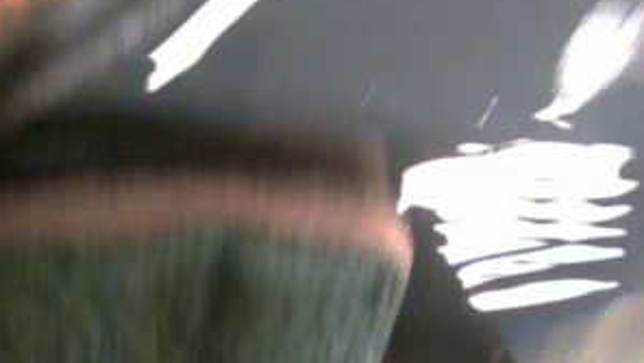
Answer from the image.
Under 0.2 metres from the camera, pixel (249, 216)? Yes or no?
Yes.
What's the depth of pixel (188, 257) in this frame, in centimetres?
8.9 centimetres.
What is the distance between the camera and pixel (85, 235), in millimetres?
86 millimetres.
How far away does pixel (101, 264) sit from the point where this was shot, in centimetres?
8.5 centimetres.
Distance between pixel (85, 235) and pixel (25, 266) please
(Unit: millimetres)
9 millimetres.
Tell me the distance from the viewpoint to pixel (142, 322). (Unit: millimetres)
88 millimetres.
